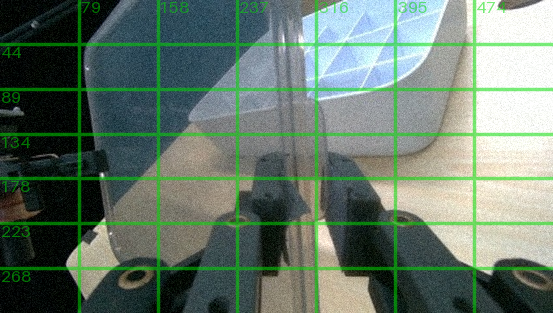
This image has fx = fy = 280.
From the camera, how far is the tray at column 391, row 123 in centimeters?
23.0
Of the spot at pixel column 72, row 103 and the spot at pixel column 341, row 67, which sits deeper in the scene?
spot at pixel column 72, row 103
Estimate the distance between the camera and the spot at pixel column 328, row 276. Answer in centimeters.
21.3
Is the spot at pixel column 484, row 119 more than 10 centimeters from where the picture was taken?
yep
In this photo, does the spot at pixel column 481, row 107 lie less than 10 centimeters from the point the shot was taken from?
nope
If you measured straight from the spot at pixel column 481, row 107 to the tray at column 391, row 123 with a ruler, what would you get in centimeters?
9.0
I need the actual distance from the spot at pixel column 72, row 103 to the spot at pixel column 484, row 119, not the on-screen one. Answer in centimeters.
123.4
